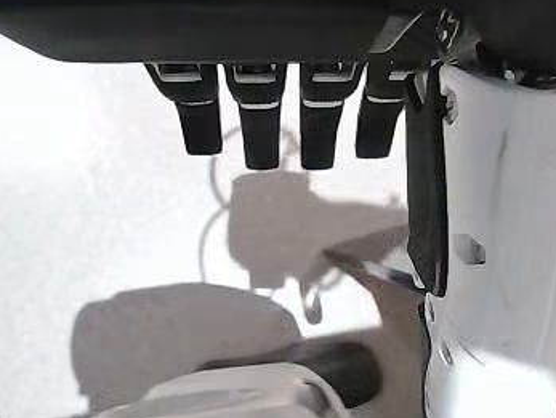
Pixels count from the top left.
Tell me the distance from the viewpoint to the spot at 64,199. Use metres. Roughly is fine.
0.52 metres
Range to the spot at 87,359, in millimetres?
502 millimetres
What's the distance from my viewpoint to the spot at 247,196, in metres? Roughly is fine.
0.53 metres
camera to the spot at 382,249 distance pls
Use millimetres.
529 millimetres
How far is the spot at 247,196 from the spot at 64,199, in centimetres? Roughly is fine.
18 centimetres
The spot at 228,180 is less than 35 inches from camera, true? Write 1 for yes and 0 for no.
1
